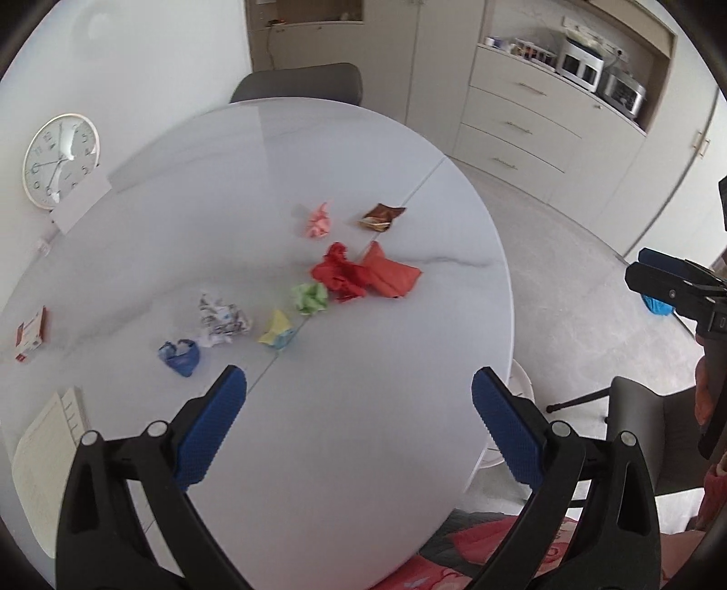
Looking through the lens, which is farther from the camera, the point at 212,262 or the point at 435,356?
the point at 212,262

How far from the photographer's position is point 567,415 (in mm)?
927

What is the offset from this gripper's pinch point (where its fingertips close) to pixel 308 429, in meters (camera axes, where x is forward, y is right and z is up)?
(0.121, -0.049, -0.097)

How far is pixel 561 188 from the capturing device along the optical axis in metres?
1.449

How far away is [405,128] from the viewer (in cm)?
58.5

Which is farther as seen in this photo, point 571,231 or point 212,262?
point 571,231

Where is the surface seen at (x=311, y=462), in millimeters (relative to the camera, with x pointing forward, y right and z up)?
(234, -46, -161)

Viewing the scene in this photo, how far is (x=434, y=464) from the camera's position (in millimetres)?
234

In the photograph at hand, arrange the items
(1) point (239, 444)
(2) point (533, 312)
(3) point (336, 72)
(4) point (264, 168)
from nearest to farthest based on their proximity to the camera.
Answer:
(1) point (239, 444), (4) point (264, 168), (3) point (336, 72), (2) point (533, 312)

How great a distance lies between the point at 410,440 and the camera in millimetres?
248

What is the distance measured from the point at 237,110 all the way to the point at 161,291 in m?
0.670

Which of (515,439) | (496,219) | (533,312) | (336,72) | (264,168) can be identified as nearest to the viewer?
(515,439)

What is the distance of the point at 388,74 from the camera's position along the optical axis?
59.44 inches

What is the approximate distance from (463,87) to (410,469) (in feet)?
6.476

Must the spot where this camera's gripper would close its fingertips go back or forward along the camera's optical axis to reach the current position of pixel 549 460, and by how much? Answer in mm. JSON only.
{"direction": "back", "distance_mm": 76}

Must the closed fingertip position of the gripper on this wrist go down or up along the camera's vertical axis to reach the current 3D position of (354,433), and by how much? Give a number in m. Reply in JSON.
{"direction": "down", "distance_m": 0.100}

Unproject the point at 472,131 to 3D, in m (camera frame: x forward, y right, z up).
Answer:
(1.565, 0.777, 1.125)

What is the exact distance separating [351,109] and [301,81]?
290 mm

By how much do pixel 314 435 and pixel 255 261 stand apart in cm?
23.4

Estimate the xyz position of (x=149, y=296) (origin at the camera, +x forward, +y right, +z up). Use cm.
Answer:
(32.4, -30.3, 0.0)

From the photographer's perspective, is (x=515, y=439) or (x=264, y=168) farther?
(x=264, y=168)

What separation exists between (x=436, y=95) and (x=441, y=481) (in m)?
2.037

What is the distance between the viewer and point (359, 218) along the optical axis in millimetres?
403

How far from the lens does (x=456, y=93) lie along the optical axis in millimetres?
1398

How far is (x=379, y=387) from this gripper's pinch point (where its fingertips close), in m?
0.159

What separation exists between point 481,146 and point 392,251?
69.85 inches

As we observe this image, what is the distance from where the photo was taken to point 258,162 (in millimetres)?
490
